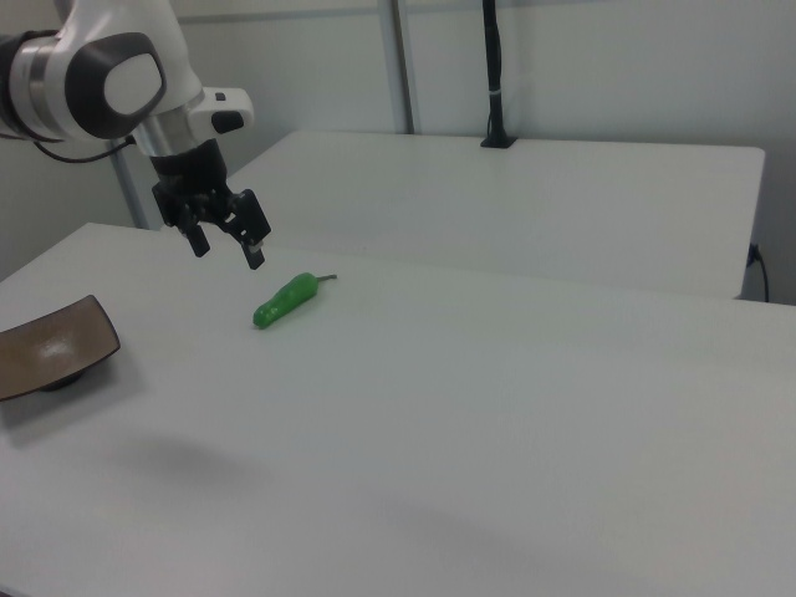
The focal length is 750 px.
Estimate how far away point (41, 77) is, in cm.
67.5
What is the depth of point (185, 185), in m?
0.834
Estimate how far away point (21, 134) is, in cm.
73.8
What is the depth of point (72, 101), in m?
0.670
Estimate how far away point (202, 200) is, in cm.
87.2
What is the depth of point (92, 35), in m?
0.684
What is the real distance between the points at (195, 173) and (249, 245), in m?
0.107
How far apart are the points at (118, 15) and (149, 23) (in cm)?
3.2
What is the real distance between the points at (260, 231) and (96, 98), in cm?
24.9
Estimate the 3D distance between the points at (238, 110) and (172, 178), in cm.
10.7
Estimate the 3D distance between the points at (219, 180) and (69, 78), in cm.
21.6
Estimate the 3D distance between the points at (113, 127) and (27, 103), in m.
0.078
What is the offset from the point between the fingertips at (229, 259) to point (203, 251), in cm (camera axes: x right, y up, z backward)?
-3.8, 1.0, -1.9
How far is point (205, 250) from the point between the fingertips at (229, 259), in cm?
4.3
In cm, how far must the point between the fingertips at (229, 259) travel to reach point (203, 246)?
4.4
